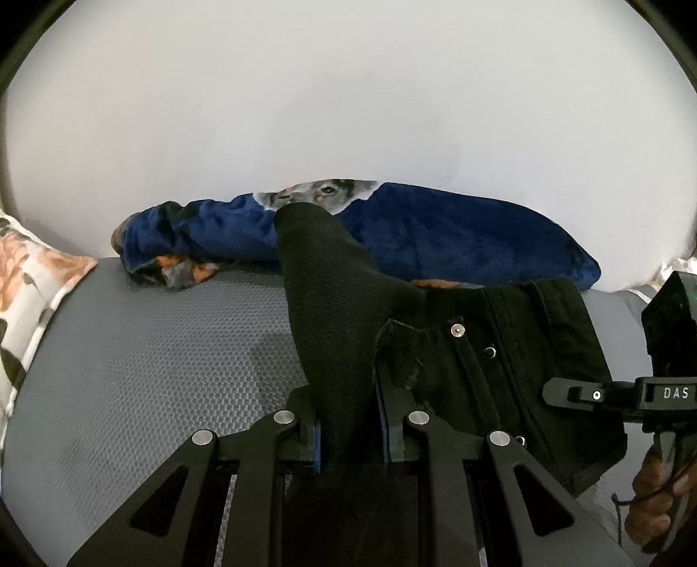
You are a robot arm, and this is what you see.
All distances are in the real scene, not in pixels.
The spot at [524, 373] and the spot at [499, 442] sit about 108mm from each other.
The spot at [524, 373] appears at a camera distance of 149mm.
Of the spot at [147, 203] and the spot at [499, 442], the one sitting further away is the spot at [147, 203].
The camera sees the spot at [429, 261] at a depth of 293mm.
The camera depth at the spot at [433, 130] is 299mm.
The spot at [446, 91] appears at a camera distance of 259mm.
